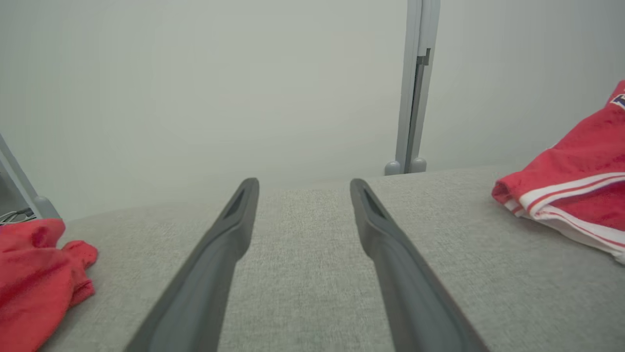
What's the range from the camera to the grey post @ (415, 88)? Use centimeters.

54.7 centimeters, roughly.

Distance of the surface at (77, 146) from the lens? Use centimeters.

About 54.8 centimeters.

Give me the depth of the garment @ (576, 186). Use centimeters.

20.0 centimeters.

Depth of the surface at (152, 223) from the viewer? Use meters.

Approximately 0.276 meters.

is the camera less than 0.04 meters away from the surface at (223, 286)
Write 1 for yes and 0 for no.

0

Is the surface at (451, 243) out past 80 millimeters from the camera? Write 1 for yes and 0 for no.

1

